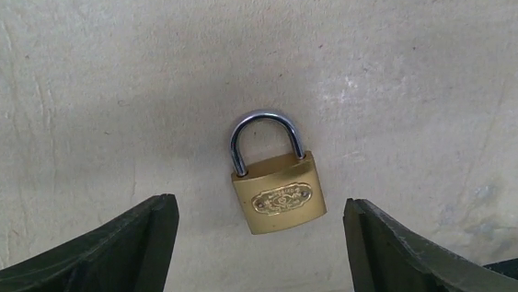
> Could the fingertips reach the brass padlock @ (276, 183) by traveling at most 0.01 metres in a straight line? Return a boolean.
False
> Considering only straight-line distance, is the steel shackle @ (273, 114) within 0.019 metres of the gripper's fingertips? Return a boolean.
False
